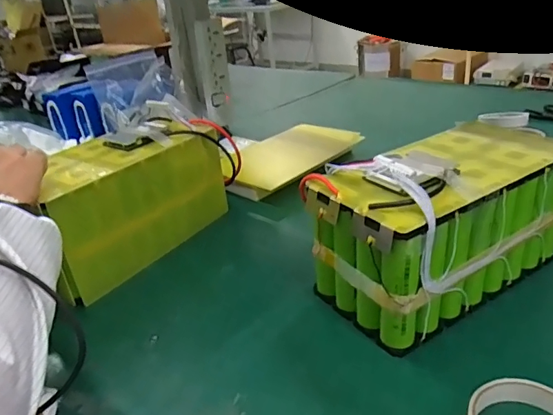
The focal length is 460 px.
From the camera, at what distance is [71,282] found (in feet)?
1.762

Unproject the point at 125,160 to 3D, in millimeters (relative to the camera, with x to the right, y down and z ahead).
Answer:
(-197, -61, 600)

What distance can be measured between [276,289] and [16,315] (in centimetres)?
30.7

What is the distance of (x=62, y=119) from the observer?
3.381ft

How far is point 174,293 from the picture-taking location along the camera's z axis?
0.567m

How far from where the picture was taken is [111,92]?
35.40 inches

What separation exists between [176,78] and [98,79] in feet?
0.565

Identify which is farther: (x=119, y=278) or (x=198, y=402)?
(x=119, y=278)

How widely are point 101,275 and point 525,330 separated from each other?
1.610 ft

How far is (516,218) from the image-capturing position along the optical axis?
47.4 cm

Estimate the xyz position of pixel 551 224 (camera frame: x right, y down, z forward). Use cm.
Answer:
(30.7, 1.9, 51.5)

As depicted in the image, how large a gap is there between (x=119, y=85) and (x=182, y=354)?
630 millimetres

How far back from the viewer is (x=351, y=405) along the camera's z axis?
403 millimetres

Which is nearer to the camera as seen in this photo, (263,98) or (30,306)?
(30,306)

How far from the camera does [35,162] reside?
0.507m

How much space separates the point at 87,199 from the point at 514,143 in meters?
0.489

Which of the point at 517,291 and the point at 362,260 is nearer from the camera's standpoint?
the point at 362,260

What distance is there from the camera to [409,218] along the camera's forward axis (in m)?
0.394

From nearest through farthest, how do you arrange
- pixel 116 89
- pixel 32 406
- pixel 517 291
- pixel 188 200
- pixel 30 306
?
pixel 32 406 < pixel 30 306 < pixel 517 291 < pixel 188 200 < pixel 116 89

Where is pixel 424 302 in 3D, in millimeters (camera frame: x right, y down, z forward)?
(138, 88, 429)

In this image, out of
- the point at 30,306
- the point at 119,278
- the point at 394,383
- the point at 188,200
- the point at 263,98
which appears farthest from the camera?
the point at 263,98

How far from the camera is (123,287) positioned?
1.925 ft

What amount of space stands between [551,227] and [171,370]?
1.440 feet
